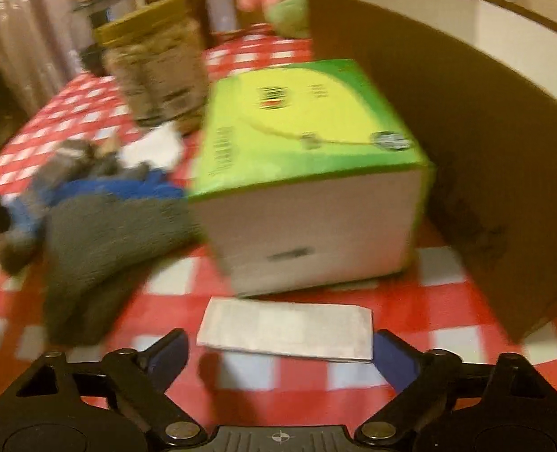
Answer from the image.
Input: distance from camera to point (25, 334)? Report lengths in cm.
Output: 18.7 cm
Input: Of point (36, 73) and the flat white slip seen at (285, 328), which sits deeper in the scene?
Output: point (36, 73)
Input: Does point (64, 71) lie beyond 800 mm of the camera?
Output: yes
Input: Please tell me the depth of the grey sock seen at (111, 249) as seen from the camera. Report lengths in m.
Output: 0.190 m
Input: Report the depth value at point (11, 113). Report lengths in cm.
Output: 163.9 cm
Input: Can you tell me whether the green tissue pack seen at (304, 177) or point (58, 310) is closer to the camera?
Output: the green tissue pack seen at (304, 177)
